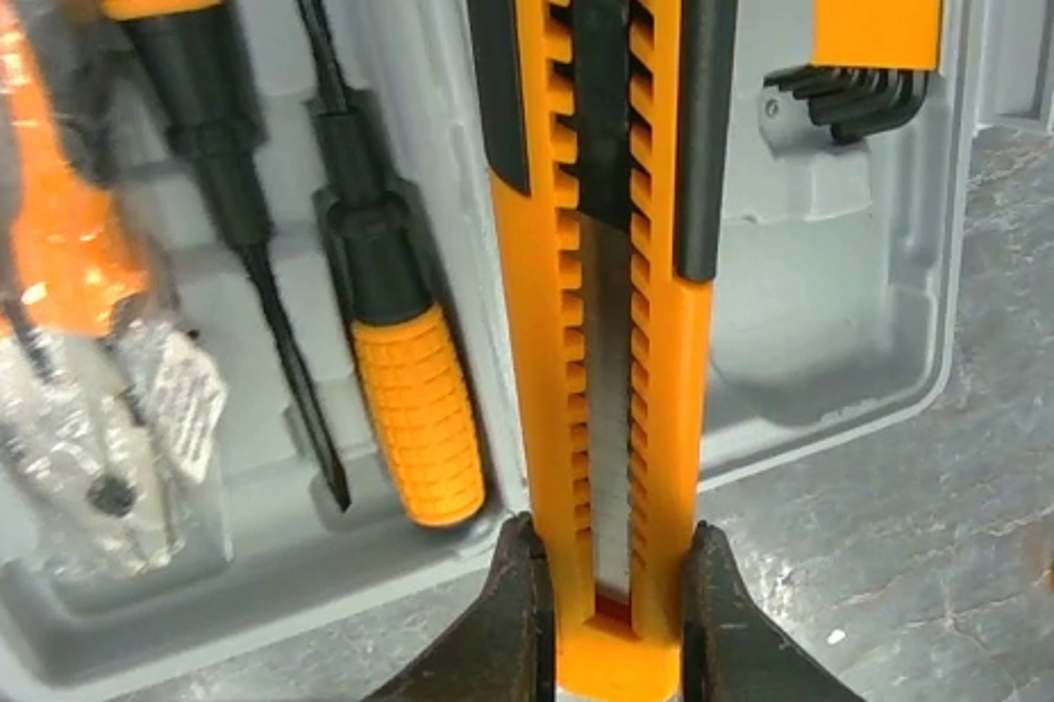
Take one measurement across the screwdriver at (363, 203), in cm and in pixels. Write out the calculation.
Actual span ≈ 1.7 cm
Edges: (321, 215), (402, 193)
Span in pixels = sqrt((402 - 321)^2 + (215 - 193)^2) = 84 px
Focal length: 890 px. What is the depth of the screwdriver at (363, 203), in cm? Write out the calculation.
Depth = focal length * actual span / span in pixels = 890 * 1.7 / 84 = 18.0 cm
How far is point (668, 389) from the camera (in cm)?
10.7
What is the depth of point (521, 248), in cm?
9.7
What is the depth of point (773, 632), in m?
0.098
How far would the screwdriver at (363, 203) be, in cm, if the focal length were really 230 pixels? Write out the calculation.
Depth = focal length * actual span / span in pixels = 230 * 1.7 / 84 = 4.7 cm
